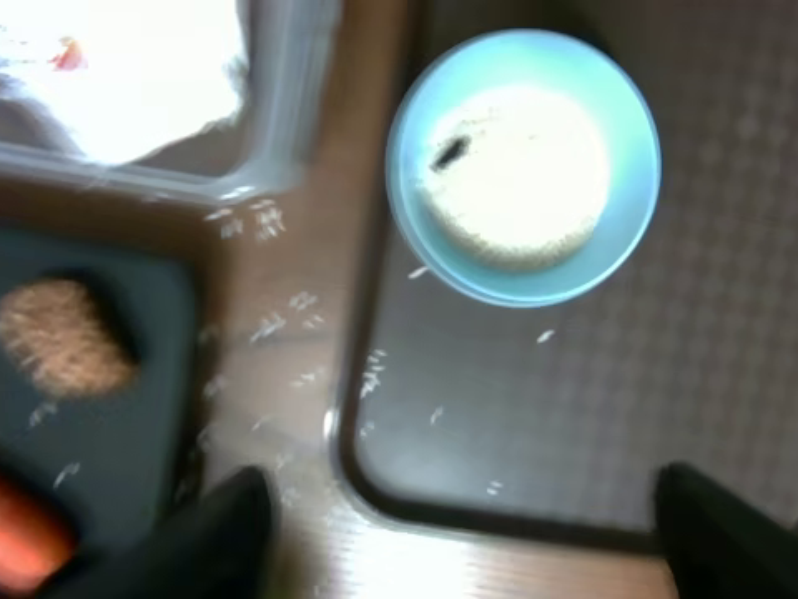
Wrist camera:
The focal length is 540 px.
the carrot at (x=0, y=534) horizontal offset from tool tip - Left by 22.6cm
